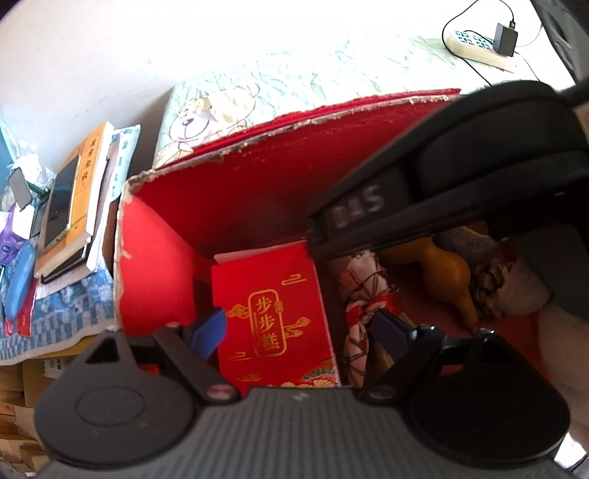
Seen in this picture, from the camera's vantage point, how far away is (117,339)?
0.076m

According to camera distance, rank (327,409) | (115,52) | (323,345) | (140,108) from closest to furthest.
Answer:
(327,409) < (323,345) < (115,52) < (140,108)

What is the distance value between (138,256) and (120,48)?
48.9 cm

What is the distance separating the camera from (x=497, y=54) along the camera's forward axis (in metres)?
0.336

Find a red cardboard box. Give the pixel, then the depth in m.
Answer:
(158, 258), 0.163 m

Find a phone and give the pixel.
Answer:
[59,203]

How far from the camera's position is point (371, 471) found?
35mm

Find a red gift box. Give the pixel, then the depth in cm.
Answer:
(272,313), 18.0 cm

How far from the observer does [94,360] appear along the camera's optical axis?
65mm

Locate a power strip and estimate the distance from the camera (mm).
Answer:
(479, 48), 346 mm

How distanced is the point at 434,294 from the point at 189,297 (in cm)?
18.8

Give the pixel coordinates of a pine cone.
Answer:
(490, 287)

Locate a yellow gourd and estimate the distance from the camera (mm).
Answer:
[449,273], 185 mm

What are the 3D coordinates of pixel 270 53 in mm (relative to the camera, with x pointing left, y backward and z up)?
(65, -437, 374)

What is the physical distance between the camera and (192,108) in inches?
15.08

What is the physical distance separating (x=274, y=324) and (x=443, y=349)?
11.8 cm

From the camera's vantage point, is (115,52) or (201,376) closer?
(201,376)

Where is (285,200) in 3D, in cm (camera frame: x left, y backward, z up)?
(1.4, -20.6, 3.4)

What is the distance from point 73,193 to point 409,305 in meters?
0.463

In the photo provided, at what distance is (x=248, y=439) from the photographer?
0.143 ft

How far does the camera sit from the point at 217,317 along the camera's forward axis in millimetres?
125

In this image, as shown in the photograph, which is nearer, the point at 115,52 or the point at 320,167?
the point at 320,167

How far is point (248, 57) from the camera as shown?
1.450 ft
